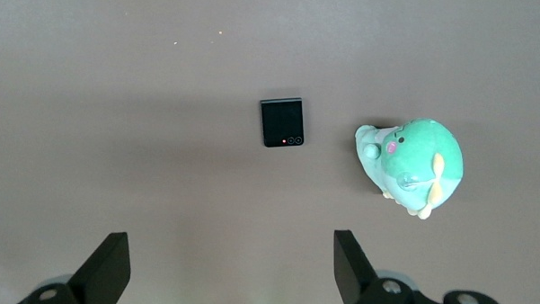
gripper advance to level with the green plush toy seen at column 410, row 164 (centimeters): 27.9
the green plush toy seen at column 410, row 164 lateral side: right
